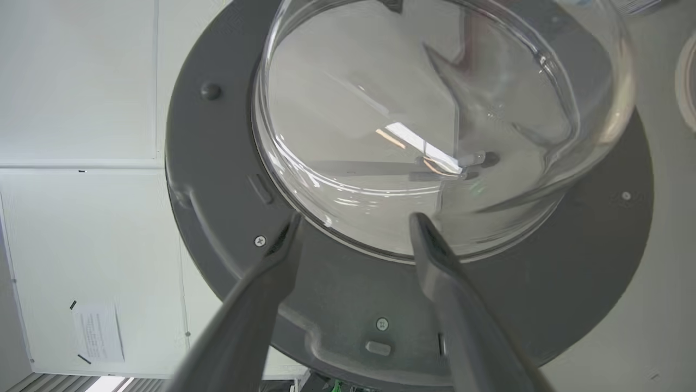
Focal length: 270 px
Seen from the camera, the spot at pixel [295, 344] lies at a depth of 17.1 cm.
